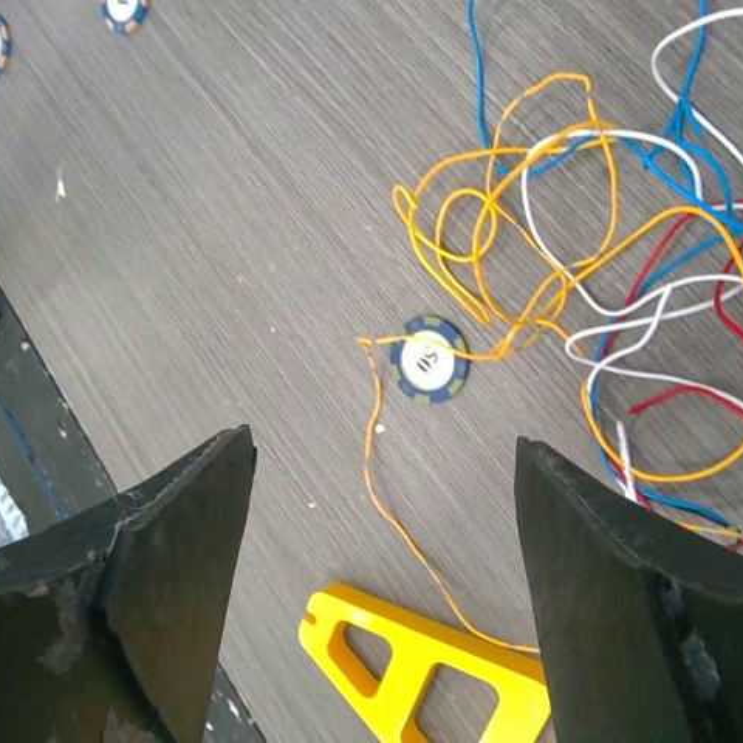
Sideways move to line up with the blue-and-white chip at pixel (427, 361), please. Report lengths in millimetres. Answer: 18 millimetres right
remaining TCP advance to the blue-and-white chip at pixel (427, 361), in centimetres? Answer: 11.8 centimetres
